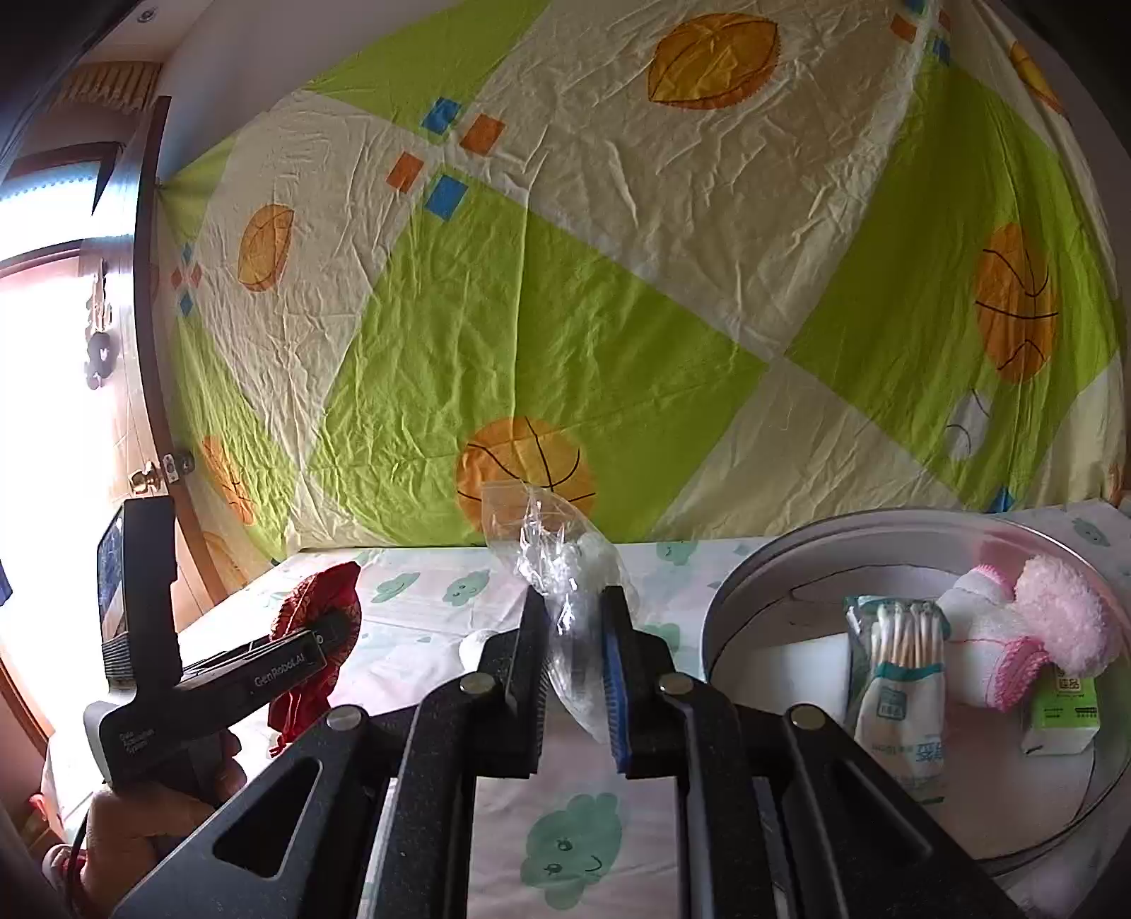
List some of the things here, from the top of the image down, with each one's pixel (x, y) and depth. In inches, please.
- round metal tray: [756, 601], 10.3 in
- cotton swab pack: [898, 692], 5.1 in

